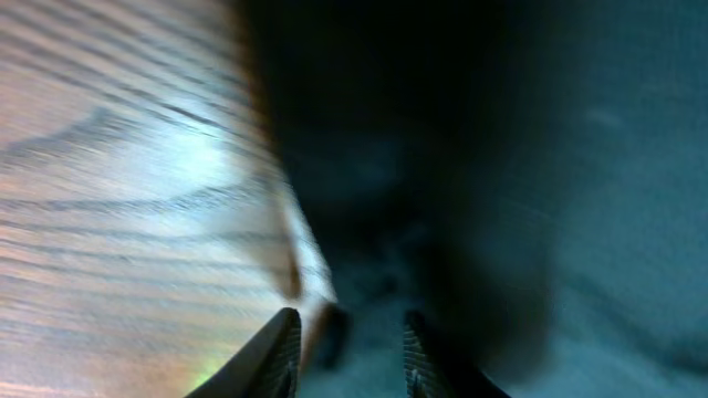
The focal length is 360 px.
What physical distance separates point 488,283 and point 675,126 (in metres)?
0.054

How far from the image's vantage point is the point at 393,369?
0.411 ft

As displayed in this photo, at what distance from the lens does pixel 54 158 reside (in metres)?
0.069

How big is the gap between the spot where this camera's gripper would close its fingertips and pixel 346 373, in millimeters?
41

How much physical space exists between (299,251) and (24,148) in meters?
0.057

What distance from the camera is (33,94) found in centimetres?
6.1

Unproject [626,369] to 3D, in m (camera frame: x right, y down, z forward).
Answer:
(0.099, 0.062, 0.129)

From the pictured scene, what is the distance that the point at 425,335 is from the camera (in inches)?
3.05

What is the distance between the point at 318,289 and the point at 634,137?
0.262 ft

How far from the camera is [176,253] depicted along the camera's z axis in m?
0.086

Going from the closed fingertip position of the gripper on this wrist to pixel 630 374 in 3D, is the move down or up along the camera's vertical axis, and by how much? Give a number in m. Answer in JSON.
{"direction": "down", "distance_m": 0.031}

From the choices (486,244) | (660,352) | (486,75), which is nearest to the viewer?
(486,75)

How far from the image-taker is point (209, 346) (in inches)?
4.42

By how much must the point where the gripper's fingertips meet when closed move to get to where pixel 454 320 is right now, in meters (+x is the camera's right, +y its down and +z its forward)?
(0.031, 0.002, 0.013)

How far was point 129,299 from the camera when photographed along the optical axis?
0.315ft

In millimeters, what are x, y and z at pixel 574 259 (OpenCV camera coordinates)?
(57, 15, 93)

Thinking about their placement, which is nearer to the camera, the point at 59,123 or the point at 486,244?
the point at 59,123

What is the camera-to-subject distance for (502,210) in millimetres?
82

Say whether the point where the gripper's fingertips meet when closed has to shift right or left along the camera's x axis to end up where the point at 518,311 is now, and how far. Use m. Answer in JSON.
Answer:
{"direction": "right", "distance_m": 0.049}

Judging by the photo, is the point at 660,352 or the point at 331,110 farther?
the point at 660,352

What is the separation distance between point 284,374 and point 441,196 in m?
0.054

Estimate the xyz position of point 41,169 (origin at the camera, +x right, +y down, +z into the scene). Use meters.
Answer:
(-0.062, -0.006, 0.070)

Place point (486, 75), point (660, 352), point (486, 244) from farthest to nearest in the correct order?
point (660, 352)
point (486, 244)
point (486, 75)

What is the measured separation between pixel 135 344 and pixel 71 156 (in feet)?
0.226

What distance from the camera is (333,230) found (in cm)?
8.4

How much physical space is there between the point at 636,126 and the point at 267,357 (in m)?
0.084

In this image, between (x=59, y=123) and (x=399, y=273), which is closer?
(x=59, y=123)
